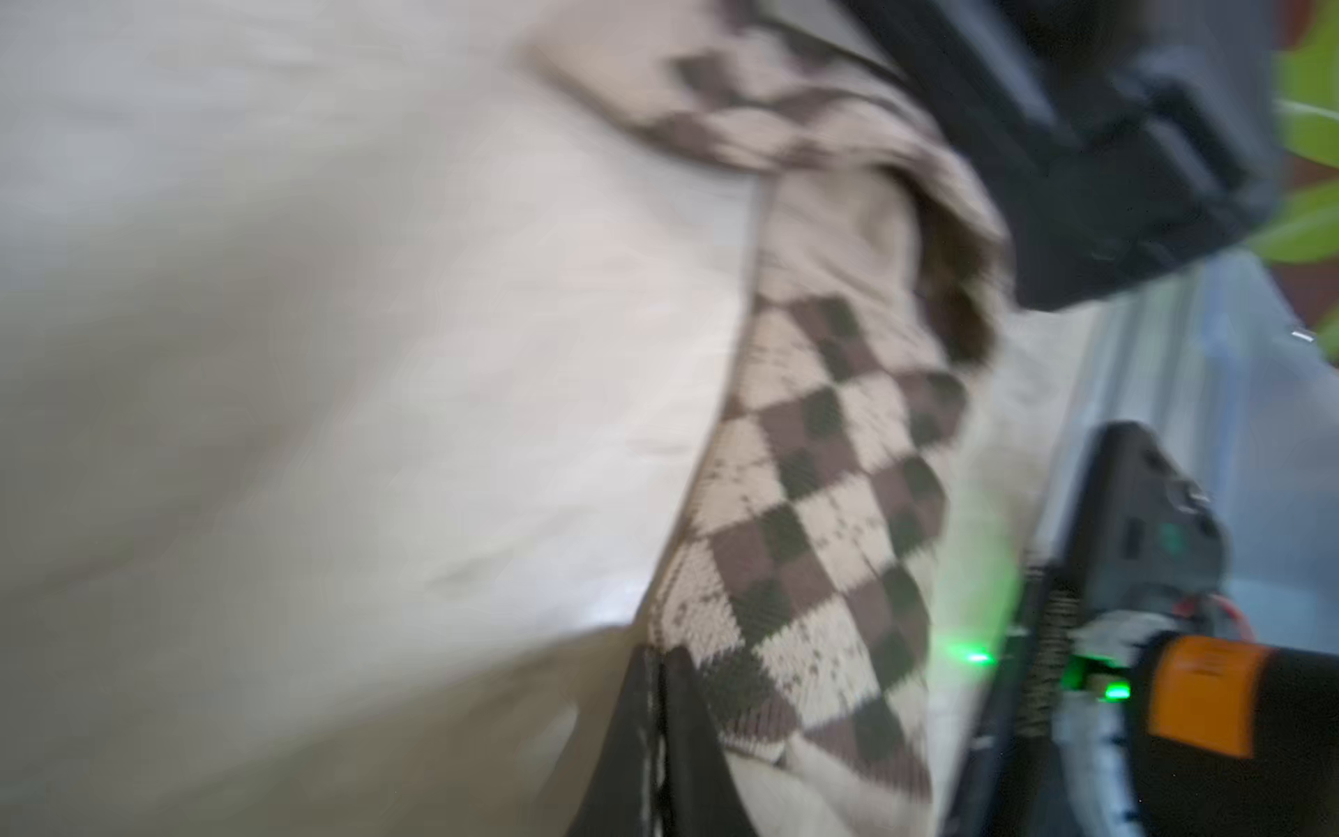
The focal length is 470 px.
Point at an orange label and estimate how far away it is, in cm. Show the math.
Pixel: (1201, 713)
Opposite edges: (1198, 747), (1218, 640)
Size in the image = √((1218 - 1198)² + (747 - 640)²) = 109 px
Physical size ≈ 2.6 cm
Depth = focal length · physical size / size in the image = 470 · 2.6 / 109 = 11.2 cm
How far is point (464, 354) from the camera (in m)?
0.098
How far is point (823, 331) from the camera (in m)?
0.131
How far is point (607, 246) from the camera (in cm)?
11.5
